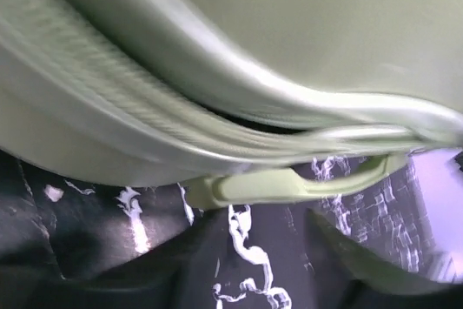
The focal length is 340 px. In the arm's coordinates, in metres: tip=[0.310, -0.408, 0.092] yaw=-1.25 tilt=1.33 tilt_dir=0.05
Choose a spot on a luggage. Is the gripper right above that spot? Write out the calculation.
Luggage: pixel (130, 67)
Going straight down, the gripper lands at: (166, 234)
Offset right in the picture ≈ -0.084 m
Offset up in the picture ≈ 0.010 m
Picture right, in the arm's axes = (cos(yaw), sin(yaw)) = (cos(-1.25), sin(-1.25)) = (0.315, -0.949)
Picture up, in the arm's axes = (-sin(yaw), cos(yaw)) = (0.949, 0.315)
Move = offset right * picture right + offset up * picture up = -0.084 * (0.315, -0.949) + 0.010 * (0.949, 0.315) = (-0.017, 0.083) m
New position = tip + move = (0.310, -0.408) + (-0.017, 0.083) = (0.293, -0.325) m
Distance to move = sqrt((-0.017)^2 + 0.083^2) = 0.085 m
Lined up (within 0.02 m)? 0.085 >= 0.02, so no
